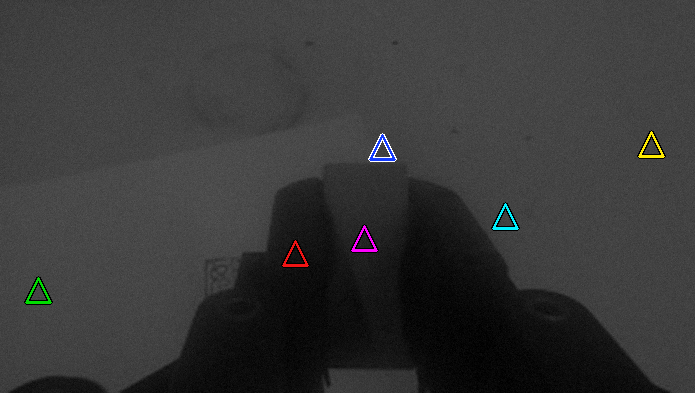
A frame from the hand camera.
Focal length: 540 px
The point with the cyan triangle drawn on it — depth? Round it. That's 0.21 m.
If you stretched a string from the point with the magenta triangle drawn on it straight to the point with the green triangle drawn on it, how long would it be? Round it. Around 0.13 m, point to point.
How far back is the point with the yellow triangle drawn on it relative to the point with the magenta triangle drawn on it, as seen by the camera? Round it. Roughly 0.14 m.
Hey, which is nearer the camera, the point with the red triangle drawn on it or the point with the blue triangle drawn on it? The point with the red triangle drawn on it, it seems.
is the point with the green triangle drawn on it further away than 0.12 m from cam Yes
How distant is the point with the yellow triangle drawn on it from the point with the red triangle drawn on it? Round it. Close to 0.22 m.
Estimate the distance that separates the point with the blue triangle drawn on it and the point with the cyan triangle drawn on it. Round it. Around 0.06 m, point to point.
